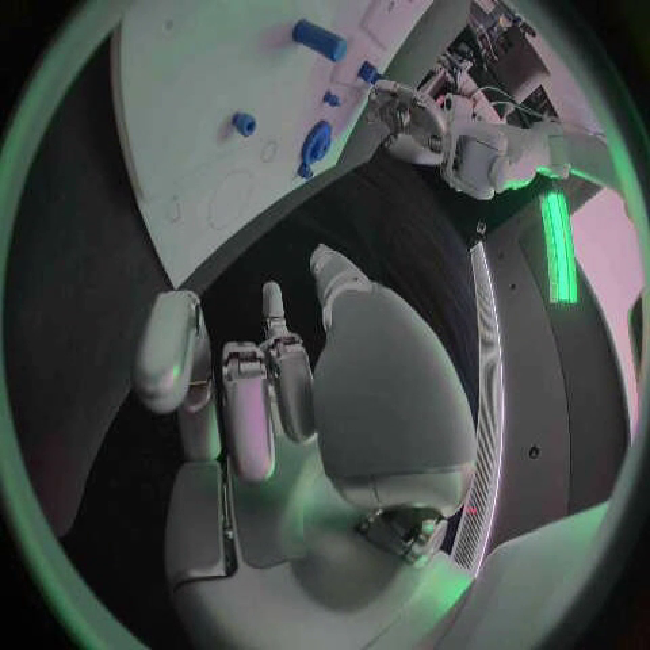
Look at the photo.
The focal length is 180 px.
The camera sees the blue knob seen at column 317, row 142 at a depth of 9 inches.
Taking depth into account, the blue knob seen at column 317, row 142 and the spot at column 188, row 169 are 8 inches apart.
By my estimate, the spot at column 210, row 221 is 6 inches from the camera.
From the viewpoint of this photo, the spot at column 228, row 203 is 7 inches away.
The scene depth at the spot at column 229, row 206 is 7 inches.
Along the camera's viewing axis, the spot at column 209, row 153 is 4 inches out.
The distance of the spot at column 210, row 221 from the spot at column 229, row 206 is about 1 inch.
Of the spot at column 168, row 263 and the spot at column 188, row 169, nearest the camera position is the spot at column 188, row 169.
